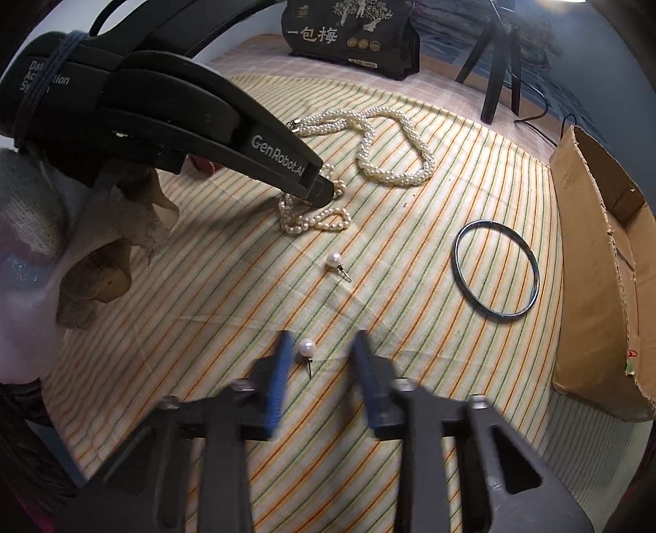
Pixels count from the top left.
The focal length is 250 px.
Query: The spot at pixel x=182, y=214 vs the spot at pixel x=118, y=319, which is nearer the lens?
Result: the spot at pixel x=118, y=319
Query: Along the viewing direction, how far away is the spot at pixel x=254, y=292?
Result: 136mm
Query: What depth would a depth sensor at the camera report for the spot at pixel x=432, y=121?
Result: 199mm
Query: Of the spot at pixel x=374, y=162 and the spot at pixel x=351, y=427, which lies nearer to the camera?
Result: the spot at pixel x=351, y=427
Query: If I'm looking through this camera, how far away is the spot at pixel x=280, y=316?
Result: 129mm
